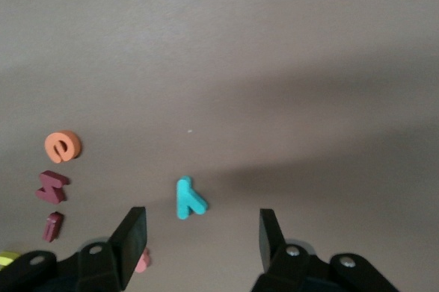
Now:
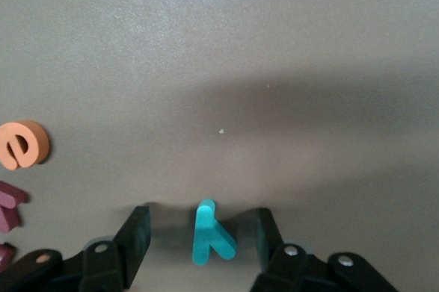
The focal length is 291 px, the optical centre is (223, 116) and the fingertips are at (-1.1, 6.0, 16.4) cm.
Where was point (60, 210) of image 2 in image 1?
[90, 188]
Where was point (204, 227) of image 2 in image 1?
[183, 195]
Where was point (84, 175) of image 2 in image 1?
[104, 164]
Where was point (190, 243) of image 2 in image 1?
[174, 204]
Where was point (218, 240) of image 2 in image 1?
[194, 202]
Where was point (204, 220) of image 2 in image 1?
[183, 190]
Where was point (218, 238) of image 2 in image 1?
[193, 201]
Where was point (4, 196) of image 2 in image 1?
[54, 180]
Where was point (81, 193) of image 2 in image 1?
[103, 176]
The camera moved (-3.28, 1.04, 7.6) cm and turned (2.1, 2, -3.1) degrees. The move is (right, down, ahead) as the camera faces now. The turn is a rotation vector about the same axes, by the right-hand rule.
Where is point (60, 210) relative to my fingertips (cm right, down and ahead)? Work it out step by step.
Same point in image 1: (90, 188)
Lens distortion: small
Without the rotation = (90, 188) rotated by (-2.1, -2, 3.1) degrees = (72, 193)
Disparity in y = 193 - 210 = -17 px
Pixels from centre = 193 - 116 = 77 px
Depth = (focal length · move down - pixels from centre · move ahead) / disparity = (291 · 1.04 - 77 · 7.6) / (-17) = (302.64 - 585.2) / (-17) = -282.56 / (-17) = 16.6 cm
Right of the camera = (x - centre x) · depth / focal length = (60 - 223) · 16.6 / 291 = -9.3 cm
Down from the camera = (y - centre y) · depth / focal length = (210 - 116) · 16.6 / 291 = 5.4 cm
From the fingertips = (right, down, depth) - fingertips = (-9.3, 5.4, 16.6) - (-1.1, 6.0, 16.4) = (-8.2, -0.6, 0.2) cm
Between the fingers? no
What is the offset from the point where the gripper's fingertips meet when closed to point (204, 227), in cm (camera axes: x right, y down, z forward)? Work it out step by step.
Same point in image 1: (183, 195)
Lens distortion: small
Without the rotation = (183, 195) rotated by (-2.1, -2, 3.1) degrees = (168, 204)
Disparity in x = 168 - 204 = -36 px
Pixels from centre = 168 - 223 = -55 px
Depth = (focal length · move right - pixels from centre · move ahead) / disparity = (291 · (-3.28) - (-55) · 7.6) / (-36) = (-954.48 - (-418)) / (-36) = -536.48 / (-36) = 14.9 cm
Right of the camera = (x - centre x) · depth / focal length = (204 - 223) · 14.9 / 291 = -1.0 cm
Down from the camera = (y - centre y) · depth / focal length = (227 - 116) · 14.9 / 291 = 5.7 cm
From the fingertips = (right, down, depth) - fingertips = (-1.0, 5.7, 14.9) - (-1.1, 6.0, 16.4) = (0.1, -0.3, -1.5) cm
Between the fingers? yes
